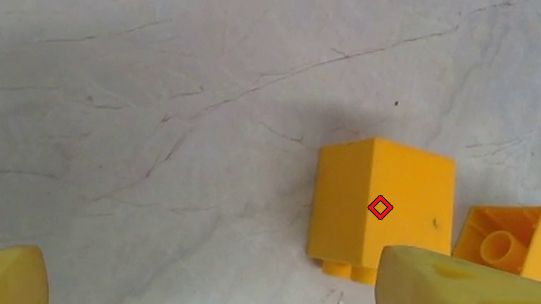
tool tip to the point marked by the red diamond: 7.5 centimeters.
